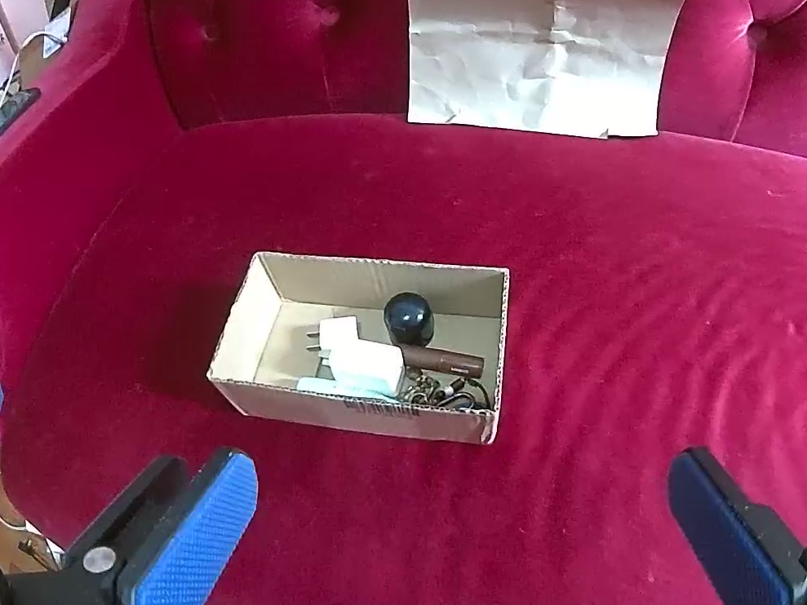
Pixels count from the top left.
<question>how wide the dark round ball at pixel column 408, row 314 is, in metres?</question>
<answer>About 0.039 metres across.</answer>
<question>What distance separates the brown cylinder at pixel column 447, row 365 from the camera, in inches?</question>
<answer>The camera is 15.2 inches from the brown cylinder at pixel column 447, row 365.</answer>
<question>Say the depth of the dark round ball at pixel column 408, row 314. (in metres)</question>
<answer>Looks like 0.383 metres.</answer>
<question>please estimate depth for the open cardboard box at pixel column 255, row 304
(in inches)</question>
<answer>Depth: 15.6 inches.</answer>
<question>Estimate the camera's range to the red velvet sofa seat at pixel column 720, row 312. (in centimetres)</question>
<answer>The red velvet sofa seat at pixel column 720, row 312 sits about 41.3 centimetres away.</answer>
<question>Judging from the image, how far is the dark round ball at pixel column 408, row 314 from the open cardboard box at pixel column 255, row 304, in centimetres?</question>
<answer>Approximately 13.4 centimetres.</answer>
